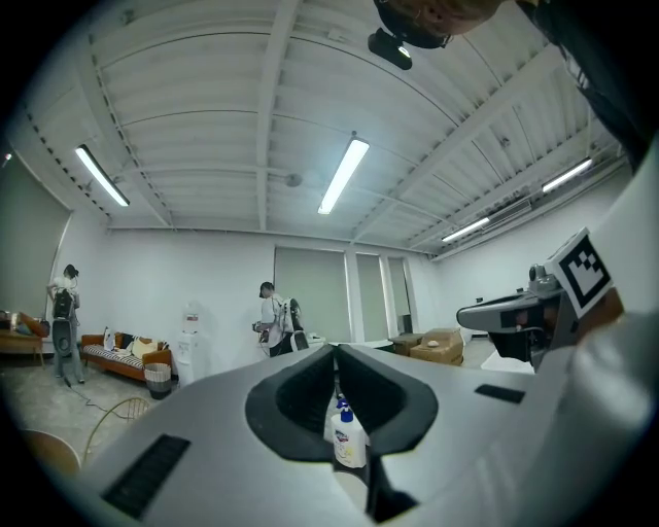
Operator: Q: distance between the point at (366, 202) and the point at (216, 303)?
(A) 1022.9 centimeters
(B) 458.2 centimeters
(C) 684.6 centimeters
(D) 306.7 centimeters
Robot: (D)
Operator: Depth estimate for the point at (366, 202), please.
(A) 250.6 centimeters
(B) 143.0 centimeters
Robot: (A)
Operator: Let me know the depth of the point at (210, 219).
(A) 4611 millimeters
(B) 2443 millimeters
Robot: (B)
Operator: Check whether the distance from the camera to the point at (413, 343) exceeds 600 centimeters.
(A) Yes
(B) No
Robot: (B)
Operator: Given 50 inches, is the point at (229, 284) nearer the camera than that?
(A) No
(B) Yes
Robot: (A)
